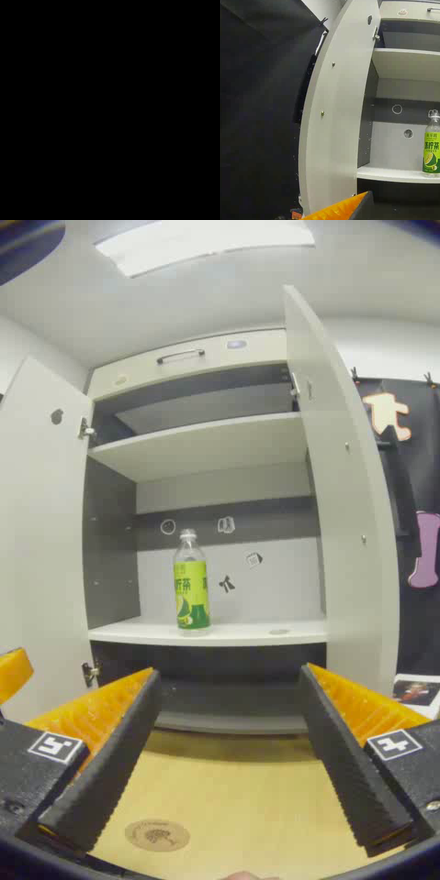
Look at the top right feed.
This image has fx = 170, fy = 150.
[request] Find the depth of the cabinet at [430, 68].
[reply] roughly 528 mm
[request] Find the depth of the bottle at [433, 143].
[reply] roughly 370 mm
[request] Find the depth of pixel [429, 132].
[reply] roughly 387 mm
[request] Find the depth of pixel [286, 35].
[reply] roughly 937 mm
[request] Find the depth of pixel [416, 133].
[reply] roughly 610 mm
